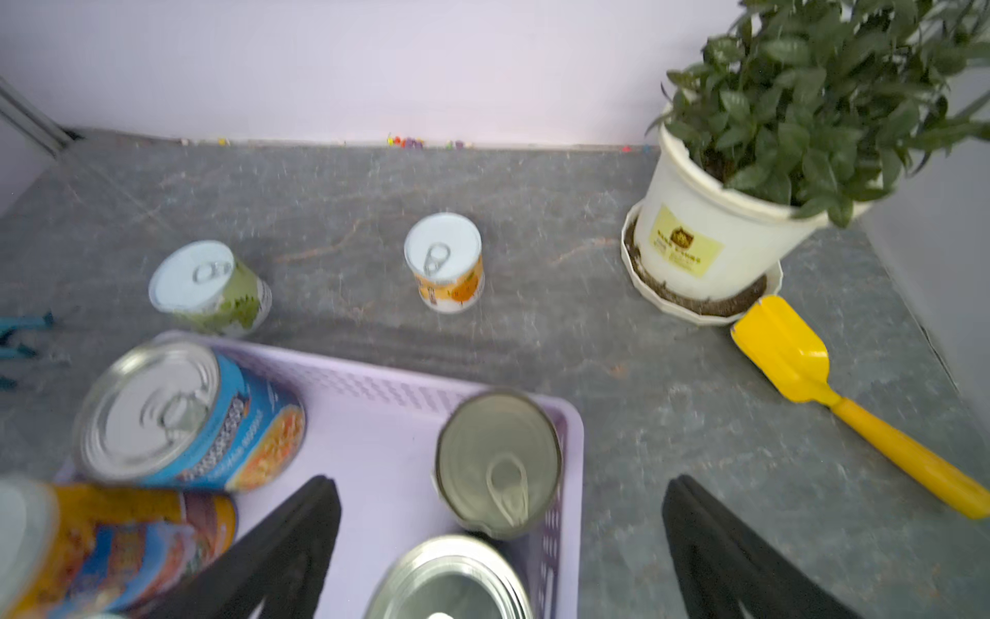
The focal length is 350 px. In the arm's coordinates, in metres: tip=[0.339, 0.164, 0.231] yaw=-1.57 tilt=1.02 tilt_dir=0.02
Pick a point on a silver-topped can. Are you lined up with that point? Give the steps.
Silver-topped can: pixel (183, 420)
Going straight down, the gripper lands at: (504, 515)
Gap right in the picture ≈ -0.200 m
Gap up in the picture ≈ 0.045 m
Picture right, in the arm's axes = (cos(yaw), sin(yaw)) = (cos(-1.57), sin(-1.57)) = (0.001, -1.000)
Picture up, in the arm's axes = (-sin(yaw), cos(yaw)) = (1.000, 0.001)
Move = gap right × picture right + gap up × picture up = -0.200 × (0.001, -1.000) + 0.045 × (1.000, 0.001) = (0.045, 0.200) m
New position = tip + move = (0.339, 0.164) + (0.045, 0.200) = (0.384, 0.364) m
Length of the move = √(0.045² + 0.200²) = 0.205 m
Lined up (within 0.02 m)? 0.205 ≥ 0.02, so no
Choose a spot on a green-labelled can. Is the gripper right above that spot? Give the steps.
Green-labelled can: pixel (204, 287)
Going straight down, the gripper lands at: (504, 515)
Gap right in the picture ≈ -0.282 m
Gap up in the picture ≈ 0.171 m
Picture right, in the arm's axes = (cos(yaw), sin(yaw)) = (cos(-1.57), sin(-1.57)) = (0.001, -1.000)
Picture up, in the arm's axes = (-sin(yaw), cos(yaw)) = (1.000, 0.001)
Move = gap right × picture right + gap up × picture up = -0.282 × (0.001, -1.000) + 0.171 × (1.000, 0.001) = (0.171, 0.282) m
New position = tip + move = (0.339, 0.164) + (0.171, 0.282) = (0.510, 0.446) m
Length of the move = √(0.171² + 0.282²) = 0.330 m
Lined up (within 0.02 m)? 0.330 ≥ 0.02, so no
